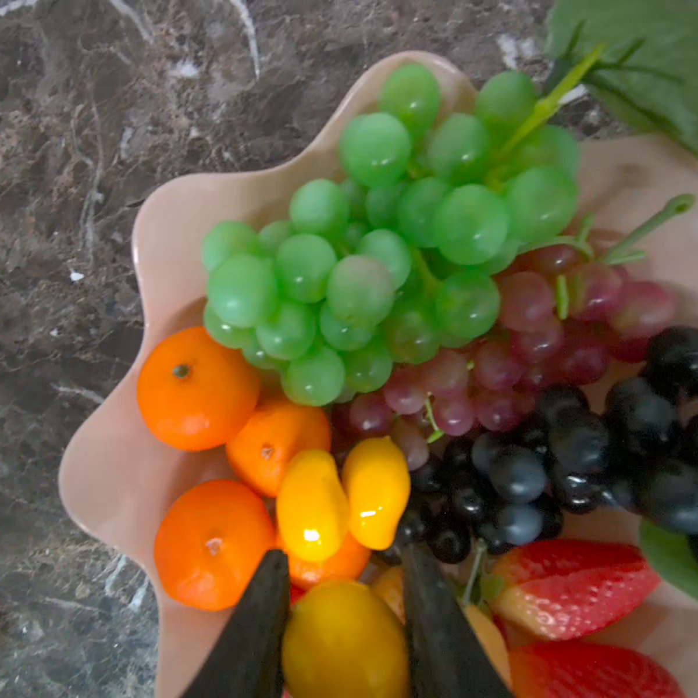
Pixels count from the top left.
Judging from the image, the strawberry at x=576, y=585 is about 50 millimeters long.
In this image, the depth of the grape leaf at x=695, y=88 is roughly 85 millimeters.
